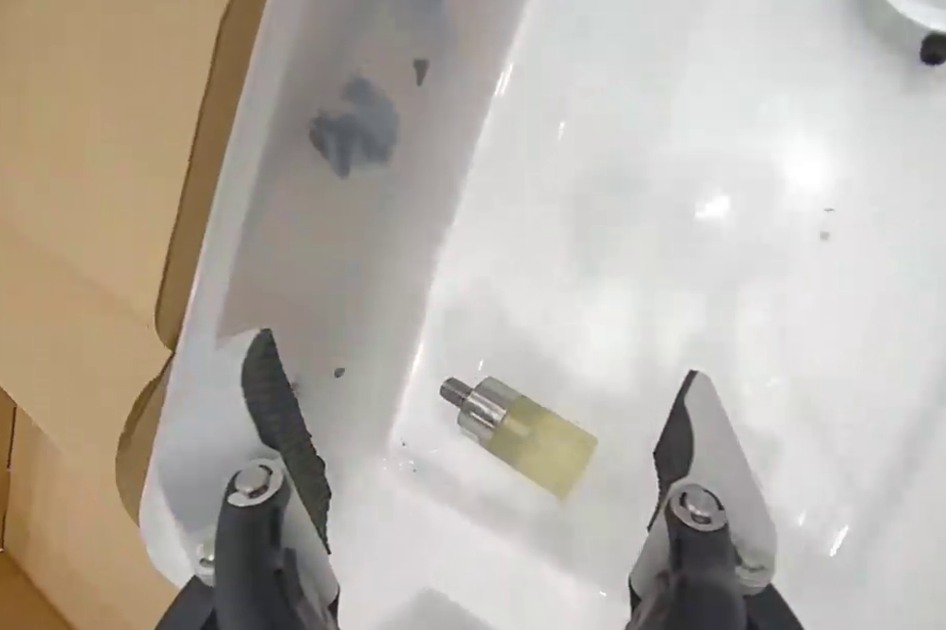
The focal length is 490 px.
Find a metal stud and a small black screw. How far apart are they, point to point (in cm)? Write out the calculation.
Metal stud: at (522, 430), depth ≈ 18.3 cm
Small black screw: at (936, 50), depth ≈ 13.1 cm
Offset across the image ≈ 16.4 cm
Depth offset = 18.3 − 13.1 = 5.2 cm
Distance = √(offset across the image² + depth offset²) = √(16.4² + 5.2²) = 17.2 cm
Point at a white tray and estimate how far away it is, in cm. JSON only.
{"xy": [757, 276], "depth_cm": 15.9}
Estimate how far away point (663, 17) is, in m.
0.17
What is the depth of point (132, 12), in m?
0.20
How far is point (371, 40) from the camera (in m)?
0.14
